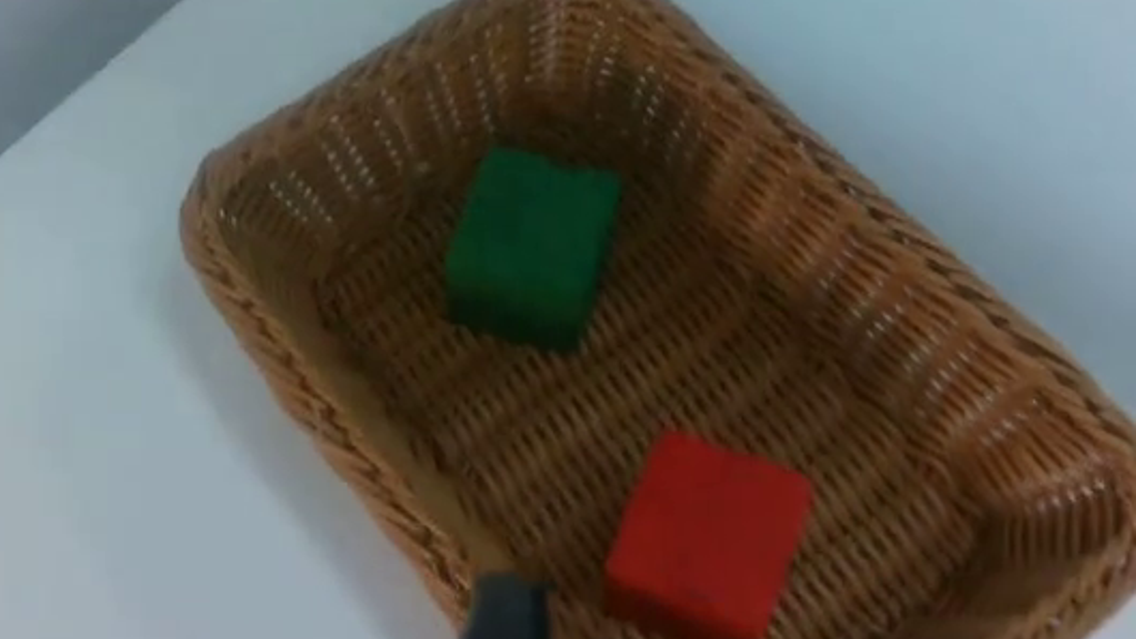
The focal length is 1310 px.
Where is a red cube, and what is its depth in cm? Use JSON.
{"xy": [706, 535], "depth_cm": 39.0}
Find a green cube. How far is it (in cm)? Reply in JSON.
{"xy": [532, 245], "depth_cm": 43.8}
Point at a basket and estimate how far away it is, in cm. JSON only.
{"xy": [301, 344], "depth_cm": 43.3}
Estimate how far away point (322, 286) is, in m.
0.496
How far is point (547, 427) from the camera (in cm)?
46.3
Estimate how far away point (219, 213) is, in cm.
45.1
